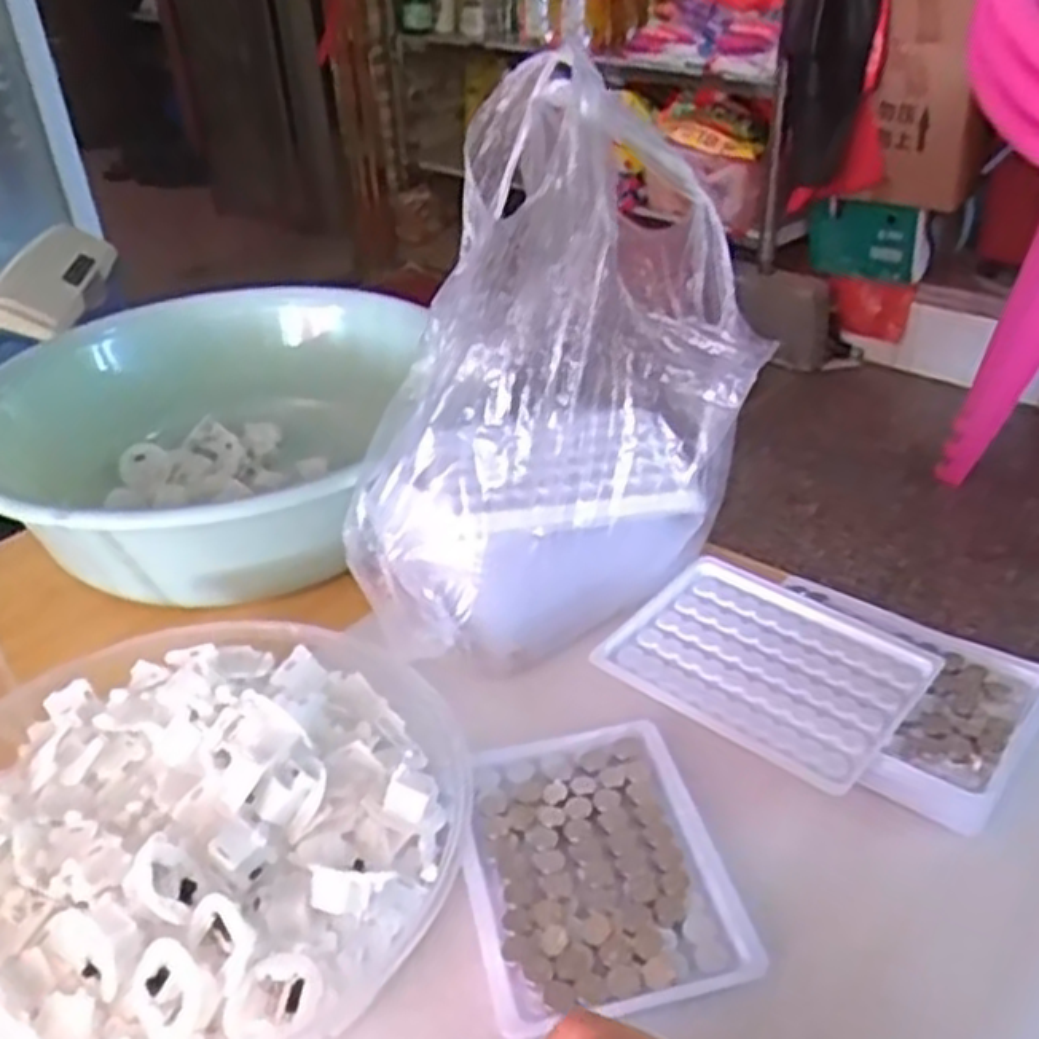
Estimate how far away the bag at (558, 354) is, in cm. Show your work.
Edge pixels: (599, 72), (413, 656)
Actual size ≈ 28.2 cm
Size in the image = sqrt((599 - 413)^2 + (656 - 72)^2) = 613 px
Focal length ≈ 1040 px
Depth = focal length * actual size / size in the image = 1040 * 28.2 / 613 = 47.8 cm
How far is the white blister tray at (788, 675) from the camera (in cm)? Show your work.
Edge pixels: (649, 601), (895, 733)
Actual size ≈ 12.8 cm
Size in the image = sqrt((895 - 649)^2 + (733 - 601)^2) = 279 px
Depth = focal length * actual size / size in the image = 1040 * 12.8 / 279 = 47.7 cm
